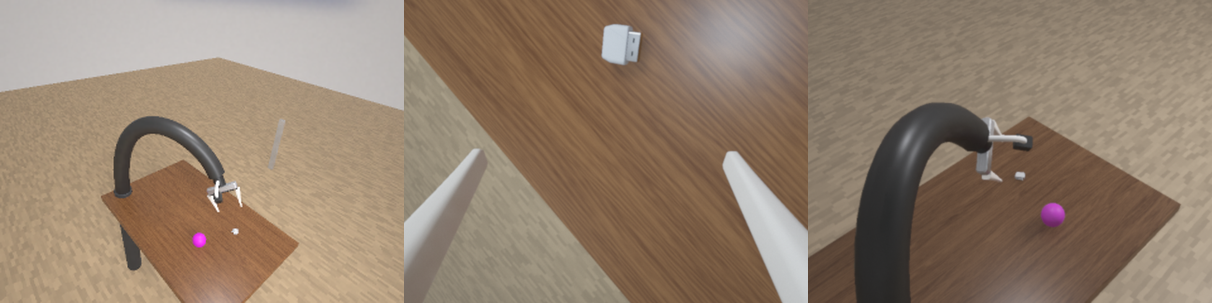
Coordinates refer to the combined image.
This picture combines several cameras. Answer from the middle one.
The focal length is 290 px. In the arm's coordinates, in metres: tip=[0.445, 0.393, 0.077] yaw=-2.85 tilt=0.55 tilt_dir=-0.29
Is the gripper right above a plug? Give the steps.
Plug: pixel (621, 44)
Going straight down, the gripper lands at: (667, 108)
Error right in the image ≈ -0.033 m
Error up in the image ≈ 0.042 m
Image right, in the arm's axes = (cos(yaw), sin(yaw)) = (cos(-2.85), sin(-2.85)) = (-0.958, -0.287)
Image up, in the arm's axes = (-sin(yaw), cos(yaw)) = (0.287, -0.958)
Move = error right * image right + error up * image up = -0.033 * (-0.958, -0.287) + 0.042 * (0.287, -0.958) = (0.044, -0.031) m
Goal = tip + move = (0.445, 0.393) + (0.044, -0.031) = (0.489, 0.362) m
Length of the move = sqrt(0.044^2 + (-0.031)^2) = 0.054 m
Lined up (within 0.02 m)? 0.054 >= 0.02, so no
